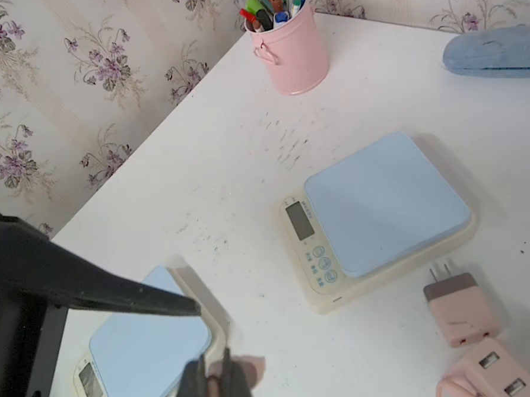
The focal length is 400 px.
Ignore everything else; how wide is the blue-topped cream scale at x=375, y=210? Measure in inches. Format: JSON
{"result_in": 6.6}

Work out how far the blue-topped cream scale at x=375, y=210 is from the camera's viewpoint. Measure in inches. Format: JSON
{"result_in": 15.9}

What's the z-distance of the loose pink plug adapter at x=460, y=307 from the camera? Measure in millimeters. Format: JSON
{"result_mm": 327}

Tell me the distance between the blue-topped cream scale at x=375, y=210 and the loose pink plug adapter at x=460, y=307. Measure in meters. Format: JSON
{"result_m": 0.107}

